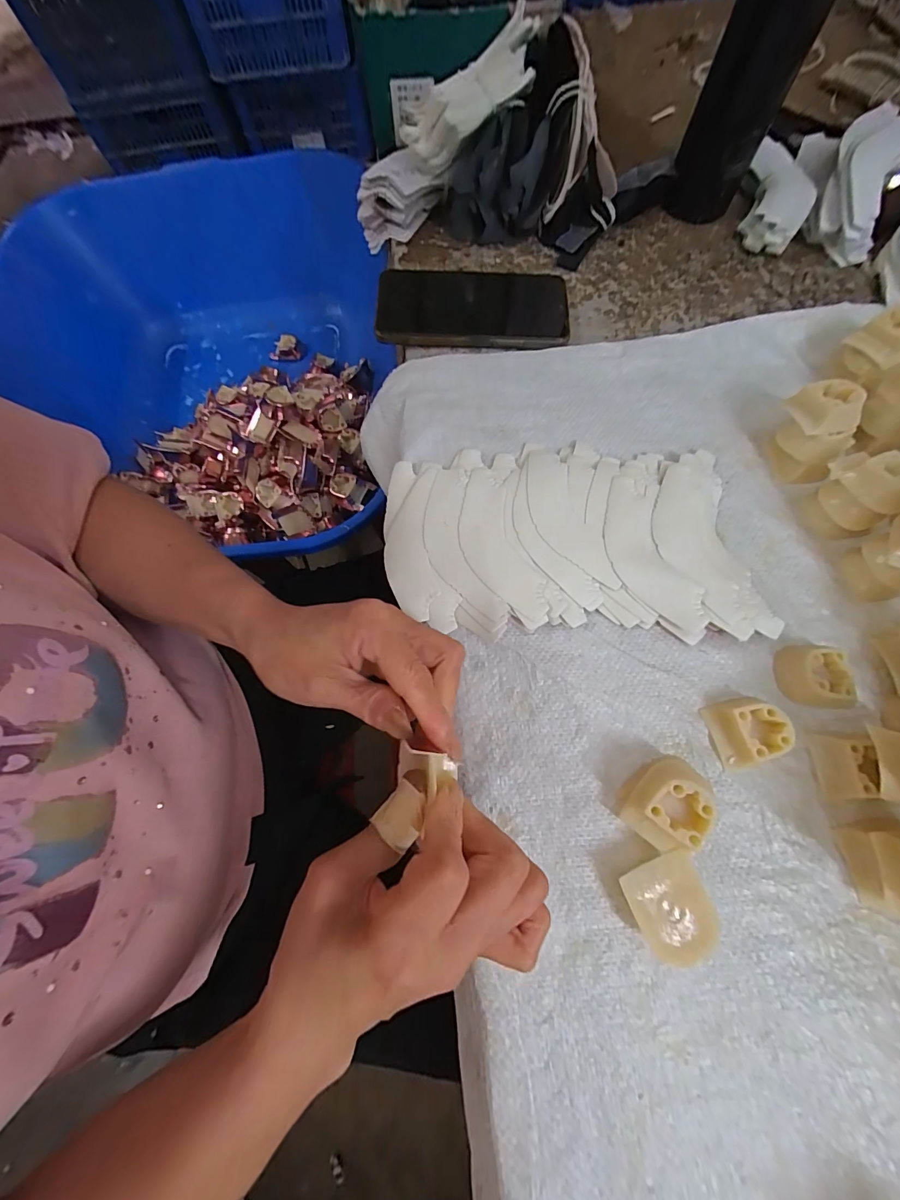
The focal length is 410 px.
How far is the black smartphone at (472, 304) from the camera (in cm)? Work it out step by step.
Edge pixels: (376, 306), (568, 312)
True span across the view ≈ 16.5 cm
Span in pixels = √((568 - 376)² + (312 - 306)²) = 192 px
Depth = focal length · true span / span in pixels = 410 · 16.5 / 192 = 35.2 cm
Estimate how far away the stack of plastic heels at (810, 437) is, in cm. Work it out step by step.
Edge pixels: (838, 378), (790, 484)
True span across the view ≈ 8.3 cm
Span in pixels = √((838 - 790)² + (484 - 378)²) = 116 px
Depth = focal length · true span / span in pixels = 410 · 8.3 / 116 = 29.3 cm
